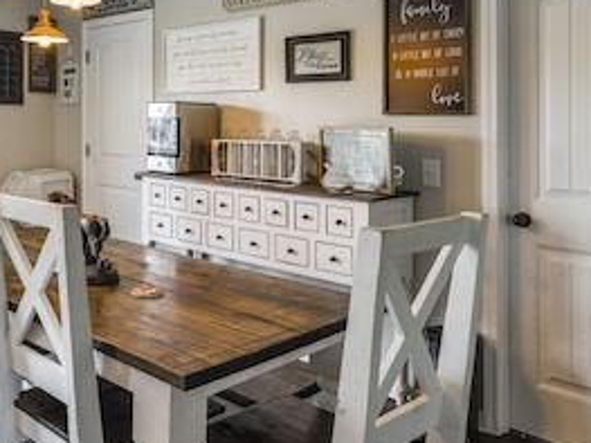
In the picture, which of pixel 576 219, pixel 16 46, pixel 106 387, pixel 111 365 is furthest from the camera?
pixel 16 46

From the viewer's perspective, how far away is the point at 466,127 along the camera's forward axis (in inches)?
120

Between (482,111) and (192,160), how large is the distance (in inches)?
62.2

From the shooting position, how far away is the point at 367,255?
1.37 meters

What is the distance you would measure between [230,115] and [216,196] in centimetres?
68

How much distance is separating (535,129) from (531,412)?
3.83 feet

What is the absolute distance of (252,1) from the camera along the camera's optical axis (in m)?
3.65

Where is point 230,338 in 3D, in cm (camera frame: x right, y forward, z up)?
(-18, 169, -29)

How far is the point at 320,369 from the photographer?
2402 mm

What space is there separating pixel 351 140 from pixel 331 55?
535 millimetres

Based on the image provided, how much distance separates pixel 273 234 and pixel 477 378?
103 centimetres

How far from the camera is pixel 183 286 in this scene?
2.15 m

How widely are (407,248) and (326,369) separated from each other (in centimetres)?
114

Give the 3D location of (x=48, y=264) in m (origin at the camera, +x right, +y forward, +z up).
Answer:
(-0.64, 1.59, -0.11)

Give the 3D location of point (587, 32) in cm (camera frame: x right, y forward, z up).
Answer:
(110, 278, 76)

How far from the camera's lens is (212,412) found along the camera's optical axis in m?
2.42

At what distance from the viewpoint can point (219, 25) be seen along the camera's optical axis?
3796mm

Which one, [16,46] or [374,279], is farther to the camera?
[16,46]

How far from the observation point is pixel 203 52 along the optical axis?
3893mm

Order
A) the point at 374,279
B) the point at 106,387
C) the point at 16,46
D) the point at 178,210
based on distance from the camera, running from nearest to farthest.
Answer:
the point at 374,279 < the point at 106,387 < the point at 178,210 < the point at 16,46

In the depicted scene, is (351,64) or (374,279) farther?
(351,64)

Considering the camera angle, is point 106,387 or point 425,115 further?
point 425,115

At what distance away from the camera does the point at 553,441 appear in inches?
121
